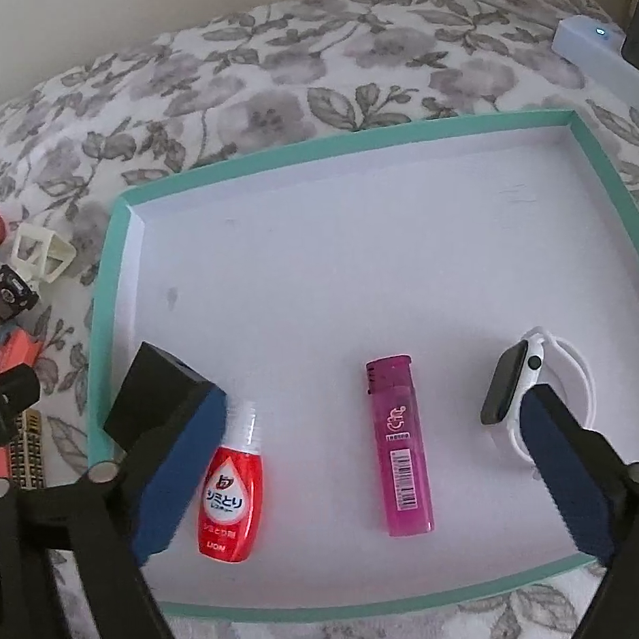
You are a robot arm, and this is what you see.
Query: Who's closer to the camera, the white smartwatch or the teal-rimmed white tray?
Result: The white smartwatch.
